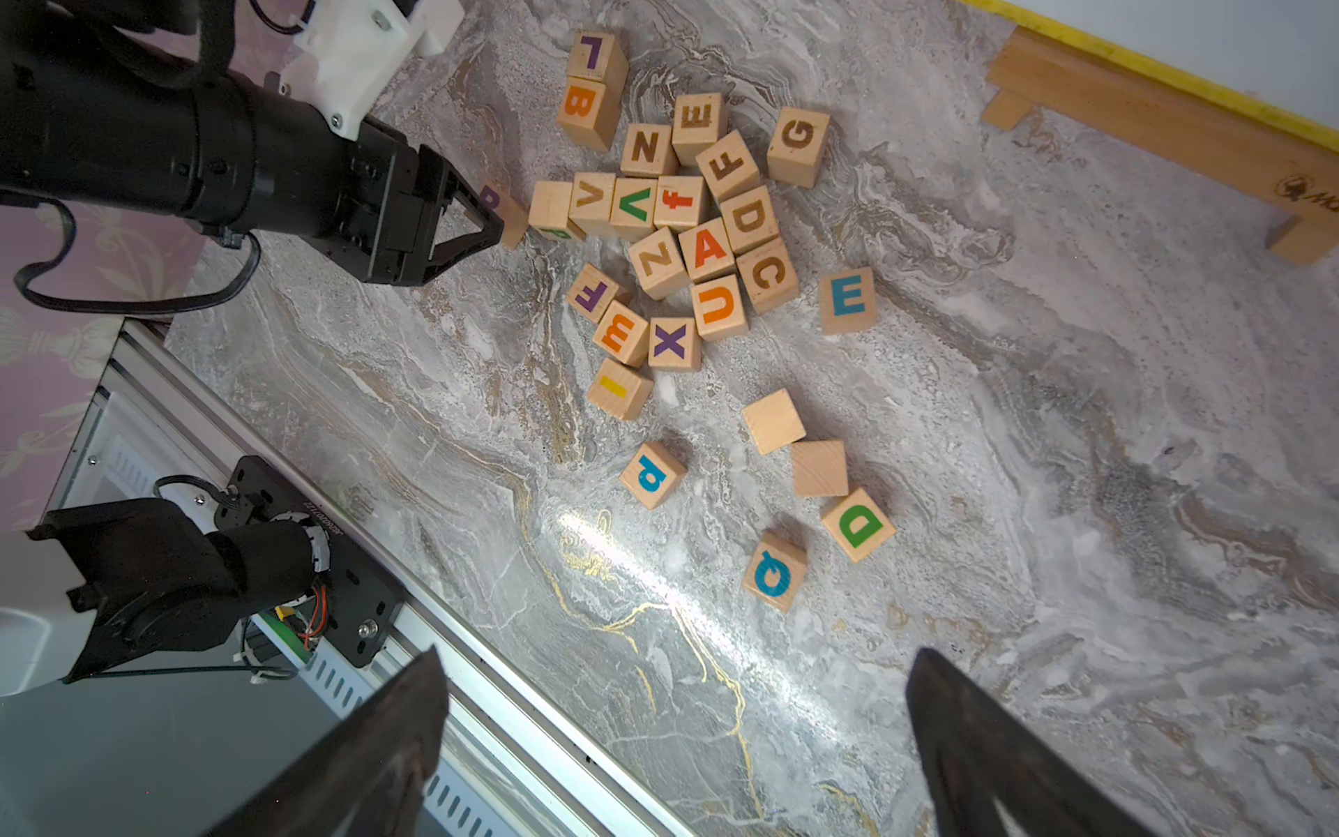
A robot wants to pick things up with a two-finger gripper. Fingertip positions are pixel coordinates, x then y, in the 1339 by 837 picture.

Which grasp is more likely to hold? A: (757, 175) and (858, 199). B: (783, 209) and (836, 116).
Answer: B

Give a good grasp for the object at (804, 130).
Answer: [[752, 142], [851, 168]]

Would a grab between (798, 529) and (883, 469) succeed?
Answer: Yes

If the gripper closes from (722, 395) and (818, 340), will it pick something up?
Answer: No

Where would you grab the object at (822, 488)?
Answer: [[780, 497], [852, 430]]

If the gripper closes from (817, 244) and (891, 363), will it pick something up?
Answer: Yes

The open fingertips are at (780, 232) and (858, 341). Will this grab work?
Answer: No

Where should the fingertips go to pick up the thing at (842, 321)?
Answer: [[800, 316], [887, 299]]

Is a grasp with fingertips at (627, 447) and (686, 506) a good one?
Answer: Yes

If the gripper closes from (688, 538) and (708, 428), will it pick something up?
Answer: No

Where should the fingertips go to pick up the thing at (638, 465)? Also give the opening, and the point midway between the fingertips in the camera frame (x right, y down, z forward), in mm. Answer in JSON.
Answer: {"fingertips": [[630, 446], [688, 501]], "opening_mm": 52, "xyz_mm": [-7, 40, 318]}

